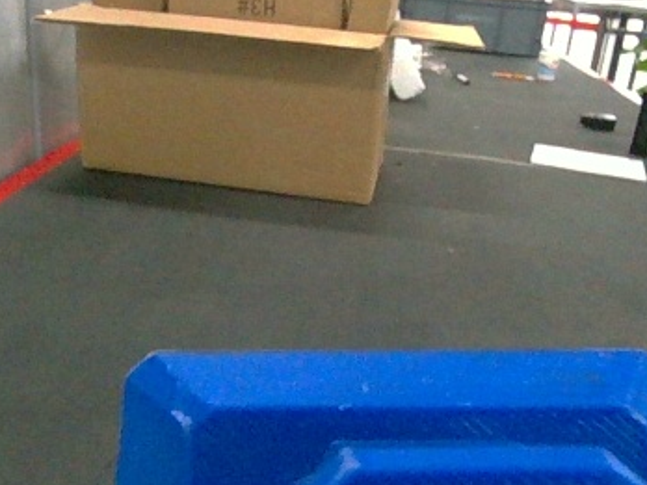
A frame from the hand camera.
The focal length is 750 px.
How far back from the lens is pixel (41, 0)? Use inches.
~47 in
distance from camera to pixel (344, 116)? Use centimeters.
~109 cm
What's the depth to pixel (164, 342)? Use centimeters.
~72 cm
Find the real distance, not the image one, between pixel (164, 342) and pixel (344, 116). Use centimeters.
~50 cm
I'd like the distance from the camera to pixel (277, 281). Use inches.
~34 in
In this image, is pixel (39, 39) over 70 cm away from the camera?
yes
